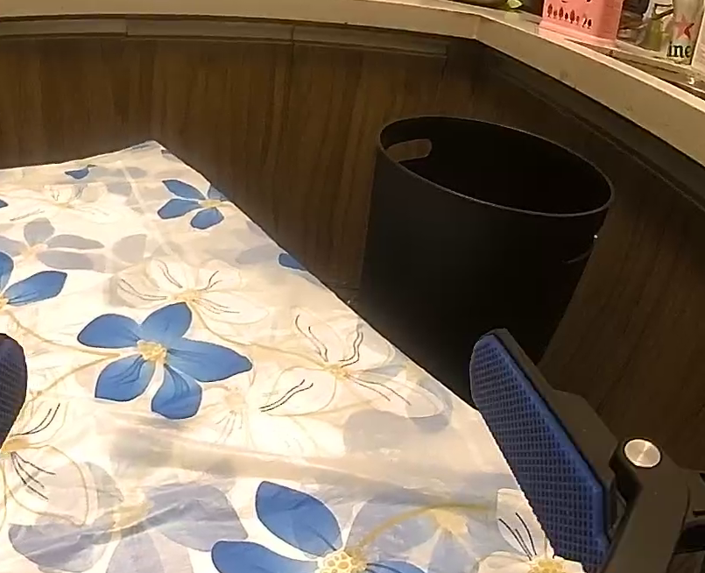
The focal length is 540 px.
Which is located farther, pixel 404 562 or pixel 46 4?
pixel 46 4

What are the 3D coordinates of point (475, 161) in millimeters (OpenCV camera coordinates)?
(138, -132, 576)

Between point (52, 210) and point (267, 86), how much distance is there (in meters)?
0.574

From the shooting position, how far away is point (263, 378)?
30.9cm

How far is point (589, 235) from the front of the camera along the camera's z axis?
1.364 feet

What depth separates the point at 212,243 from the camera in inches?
17.00

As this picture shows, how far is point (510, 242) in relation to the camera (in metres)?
0.388

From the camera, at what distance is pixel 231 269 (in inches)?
15.80

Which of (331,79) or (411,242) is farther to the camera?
(331,79)

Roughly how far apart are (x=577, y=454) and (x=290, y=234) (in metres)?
1.027

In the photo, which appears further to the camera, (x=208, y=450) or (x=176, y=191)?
(x=176, y=191)

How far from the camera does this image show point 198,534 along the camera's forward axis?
222 mm

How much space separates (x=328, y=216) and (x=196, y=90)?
364 mm

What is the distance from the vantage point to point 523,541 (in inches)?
9.68

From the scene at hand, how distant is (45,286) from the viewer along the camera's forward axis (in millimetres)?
322

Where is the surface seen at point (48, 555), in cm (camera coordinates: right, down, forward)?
(-12.4, 12.6, 19.1)

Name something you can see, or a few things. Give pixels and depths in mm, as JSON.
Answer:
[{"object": "floral cloth", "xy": [42, 320], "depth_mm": 296}, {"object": "black bin", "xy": [478, 222], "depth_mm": 386}]

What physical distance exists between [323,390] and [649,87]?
0.462 meters
